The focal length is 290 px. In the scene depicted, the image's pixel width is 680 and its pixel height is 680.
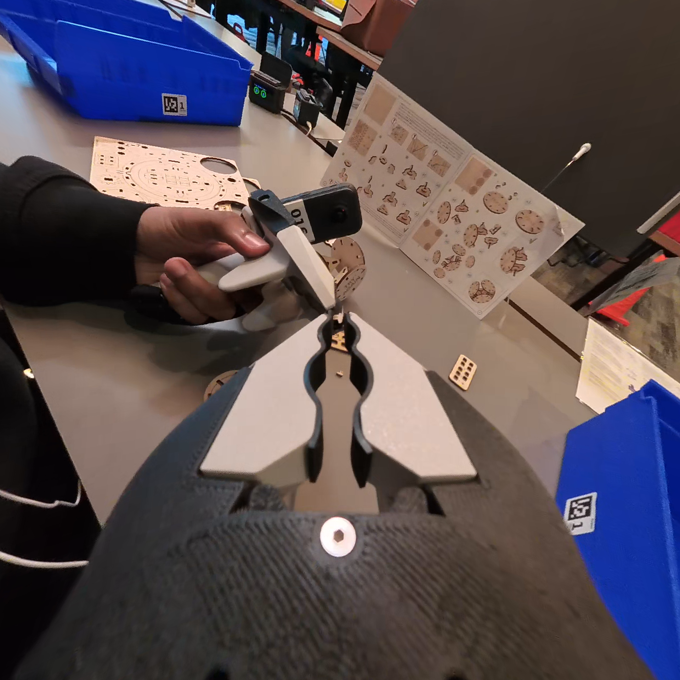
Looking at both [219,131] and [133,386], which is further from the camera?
[219,131]

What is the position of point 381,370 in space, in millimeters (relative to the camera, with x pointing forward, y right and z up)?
(94, 14, -10)

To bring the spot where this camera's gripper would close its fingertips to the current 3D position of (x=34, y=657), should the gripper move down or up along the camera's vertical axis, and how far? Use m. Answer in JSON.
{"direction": "down", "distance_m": 0.059}

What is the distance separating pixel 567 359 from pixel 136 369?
57.5 centimetres

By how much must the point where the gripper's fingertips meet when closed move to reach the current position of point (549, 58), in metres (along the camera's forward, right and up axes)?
(0.216, 0.271, 0.350)

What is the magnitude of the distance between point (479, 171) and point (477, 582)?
19.12 inches

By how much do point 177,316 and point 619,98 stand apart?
552mm

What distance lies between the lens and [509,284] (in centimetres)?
41.7

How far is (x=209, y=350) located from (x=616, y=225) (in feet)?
1.67

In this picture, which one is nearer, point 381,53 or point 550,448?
point 550,448

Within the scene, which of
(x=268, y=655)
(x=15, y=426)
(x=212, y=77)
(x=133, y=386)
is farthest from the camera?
(x=212, y=77)

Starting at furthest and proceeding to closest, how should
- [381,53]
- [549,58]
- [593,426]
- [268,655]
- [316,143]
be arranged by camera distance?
[381,53], [316,143], [549,58], [593,426], [268,655]

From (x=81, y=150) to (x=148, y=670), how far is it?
20.82 inches

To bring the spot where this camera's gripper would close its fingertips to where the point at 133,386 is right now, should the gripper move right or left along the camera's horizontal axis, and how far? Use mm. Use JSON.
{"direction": "left", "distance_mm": 157}

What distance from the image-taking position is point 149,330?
0.25m

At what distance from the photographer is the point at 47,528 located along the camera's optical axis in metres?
0.16

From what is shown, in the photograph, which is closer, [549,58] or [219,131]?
[549,58]

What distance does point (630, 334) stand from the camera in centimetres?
244.0

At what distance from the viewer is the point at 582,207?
378mm

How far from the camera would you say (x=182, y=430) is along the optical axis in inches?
2.90

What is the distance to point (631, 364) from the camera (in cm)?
51.9

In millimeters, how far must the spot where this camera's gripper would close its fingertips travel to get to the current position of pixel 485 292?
362

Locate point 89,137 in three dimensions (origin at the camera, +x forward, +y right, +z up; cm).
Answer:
(38.6, -33.9, 27.4)

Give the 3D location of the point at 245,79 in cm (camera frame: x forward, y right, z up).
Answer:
(51.1, -16.9, 46.6)

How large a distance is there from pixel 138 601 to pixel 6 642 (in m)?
0.20

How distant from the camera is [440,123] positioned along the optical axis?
0.40 meters

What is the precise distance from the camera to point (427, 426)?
75mm
